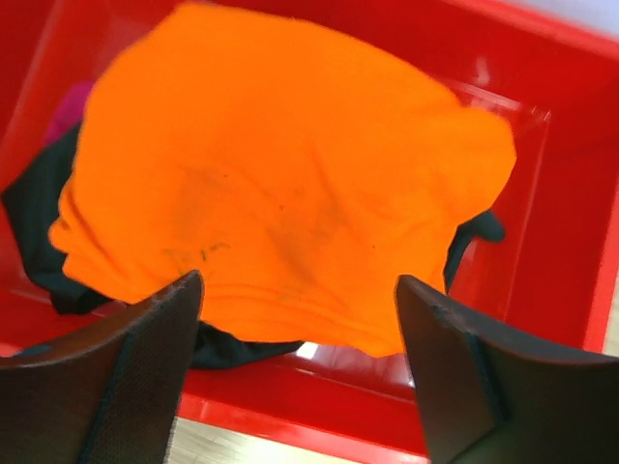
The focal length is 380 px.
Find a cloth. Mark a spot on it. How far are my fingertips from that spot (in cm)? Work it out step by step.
Where the fingertips would meet: pixel (301, 280), depth: about 14.9 cm
Cloth: pixel (263, 152), depth: about 20.4 cm
Ahead = object depth - fingertip depth = 20.4 - 14.9 = 5.5 cm
Right of the fingertips: about -2.2 cm
Down from the fingertips: about -6.2 cm
Distance = sqrt(ahead^2 + right^2 + down^2) = sqrt(5.5^2 + (-2.2)^2 + (-6.2)^2) = 8.6 cm
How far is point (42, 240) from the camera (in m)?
0.24
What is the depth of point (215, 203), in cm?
20.4
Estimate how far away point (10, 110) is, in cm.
26.8
